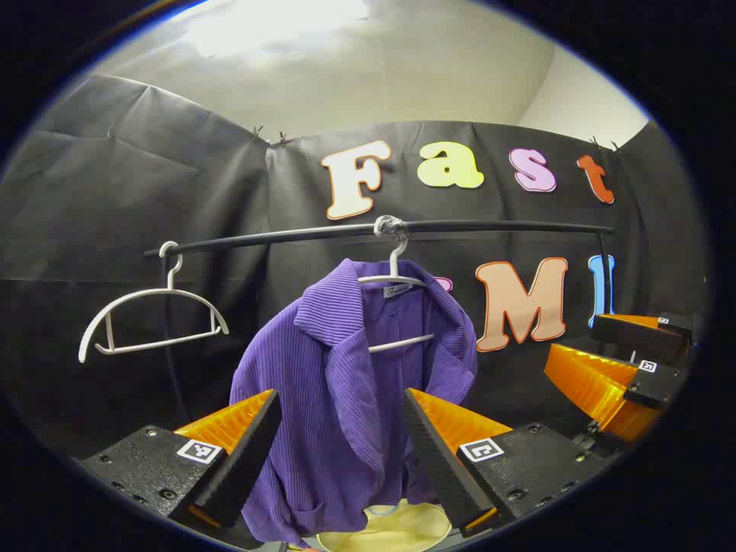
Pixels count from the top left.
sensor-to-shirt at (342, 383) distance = 0.184 meters
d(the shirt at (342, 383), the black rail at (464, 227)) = 0.274 meters
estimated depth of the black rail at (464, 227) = 0.321 meters
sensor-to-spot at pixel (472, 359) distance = 0.334 meters
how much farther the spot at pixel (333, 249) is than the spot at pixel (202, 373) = 0.311 meters
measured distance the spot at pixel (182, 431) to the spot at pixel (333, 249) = 0.753 meters
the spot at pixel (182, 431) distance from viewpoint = 0.061 meters
